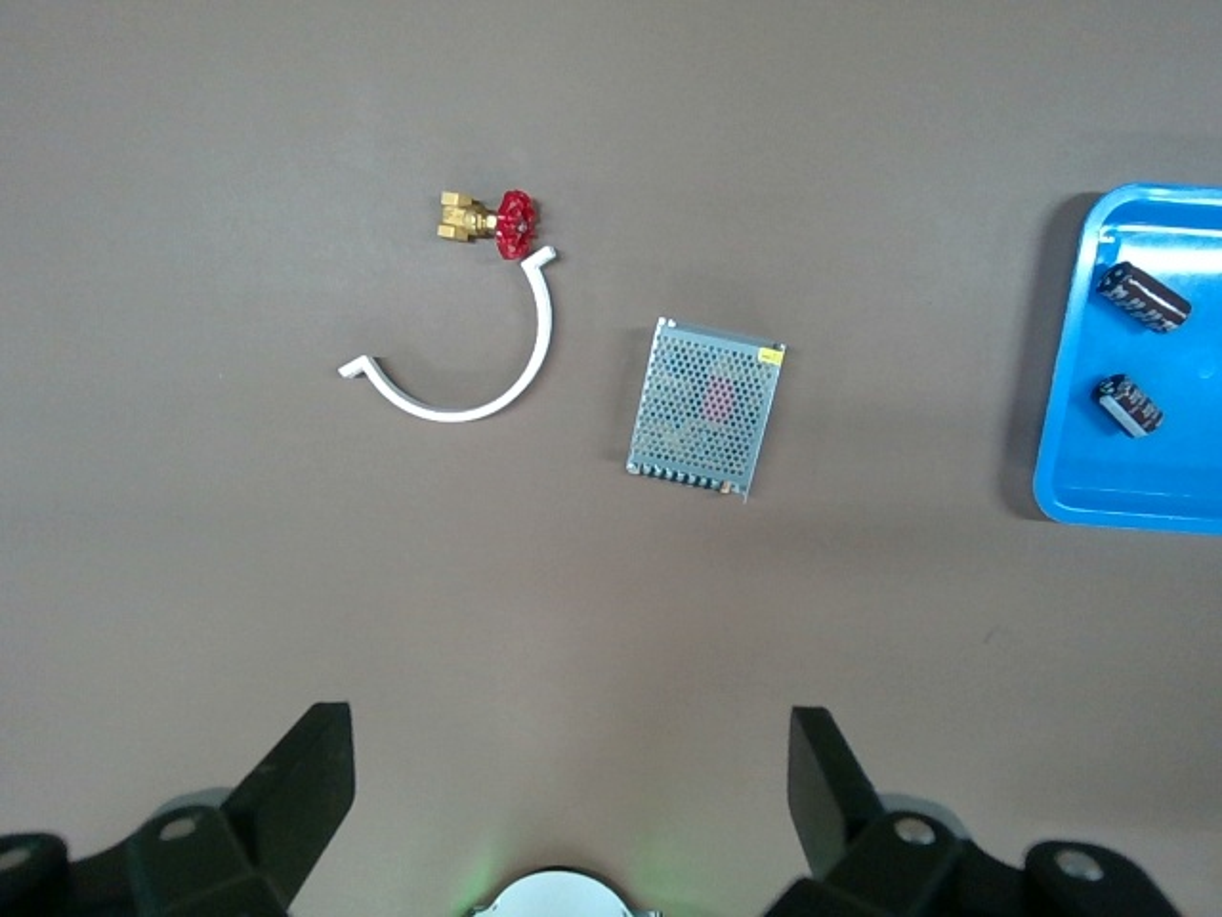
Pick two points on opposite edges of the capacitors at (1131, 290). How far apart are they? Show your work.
Physical span ≈ 6.8 cm
Endpoints: (1104, 272), (1182, 324)
Span in pixels = √((1182 - 1104)² + (324 - 272)²) = 94 px
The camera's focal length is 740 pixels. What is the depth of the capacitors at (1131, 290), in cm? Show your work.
Distance from the camera = focal length × physical span / span in pixels = 740 × 6.8 / 94 = 53.5 cm
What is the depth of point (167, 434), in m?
0.634
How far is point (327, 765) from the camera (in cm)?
13.8
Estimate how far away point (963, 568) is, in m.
0.639
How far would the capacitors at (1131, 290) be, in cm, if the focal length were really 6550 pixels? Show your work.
Distance from the camera = focal length × physical span / span in pixels = 6550 × 6.8 / 94 = 473.8 cm
